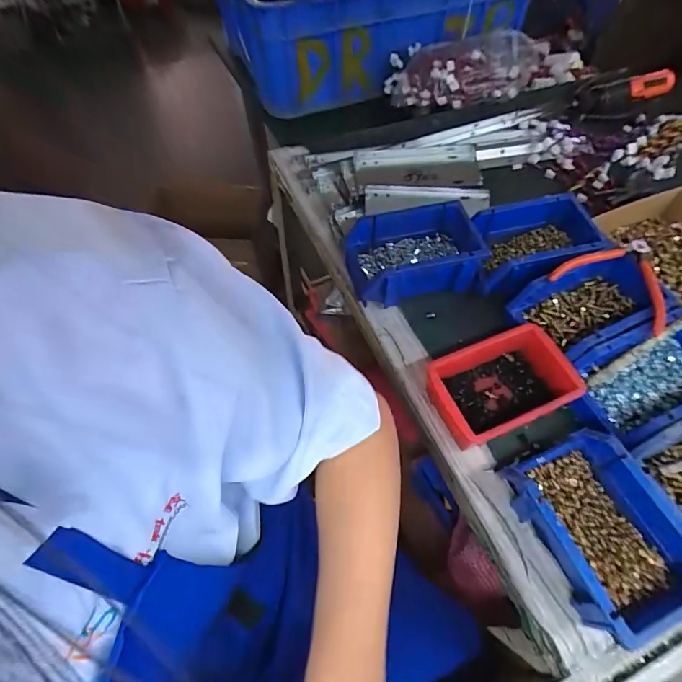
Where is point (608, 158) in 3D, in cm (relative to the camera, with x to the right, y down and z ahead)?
(44.4, -30.0, 71.0)

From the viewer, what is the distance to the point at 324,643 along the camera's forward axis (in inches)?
10.02

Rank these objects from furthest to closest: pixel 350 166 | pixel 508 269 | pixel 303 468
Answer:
pixel 350 166 > pixel 508 269 > pixel 303 468

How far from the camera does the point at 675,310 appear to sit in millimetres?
465

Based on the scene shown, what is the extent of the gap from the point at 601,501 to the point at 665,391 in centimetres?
15.4

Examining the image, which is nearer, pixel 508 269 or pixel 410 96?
pixel 508 269

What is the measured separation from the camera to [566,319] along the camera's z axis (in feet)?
1.677

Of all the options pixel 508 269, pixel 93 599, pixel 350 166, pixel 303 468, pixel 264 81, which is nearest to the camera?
pixel 93 599

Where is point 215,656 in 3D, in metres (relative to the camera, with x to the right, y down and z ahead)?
(-0.113, 0.287, 0.385)

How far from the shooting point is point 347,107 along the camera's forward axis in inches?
35.13

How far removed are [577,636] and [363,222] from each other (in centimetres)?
49.1

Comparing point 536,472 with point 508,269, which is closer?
point 536,472

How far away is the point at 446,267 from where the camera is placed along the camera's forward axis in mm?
509

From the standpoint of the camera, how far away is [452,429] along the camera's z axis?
443mm

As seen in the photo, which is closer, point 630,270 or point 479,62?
point 630,270

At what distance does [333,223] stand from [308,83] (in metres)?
0.412

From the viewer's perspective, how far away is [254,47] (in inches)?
33.88

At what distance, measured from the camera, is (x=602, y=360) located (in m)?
0.466

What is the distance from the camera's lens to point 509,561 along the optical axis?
398mm

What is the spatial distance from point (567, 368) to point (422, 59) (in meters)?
0.627

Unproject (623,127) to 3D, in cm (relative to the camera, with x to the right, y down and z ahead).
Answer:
(49.2, -37.0, 74.6)

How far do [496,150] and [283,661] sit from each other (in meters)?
0.772

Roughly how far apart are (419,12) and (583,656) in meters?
1.000
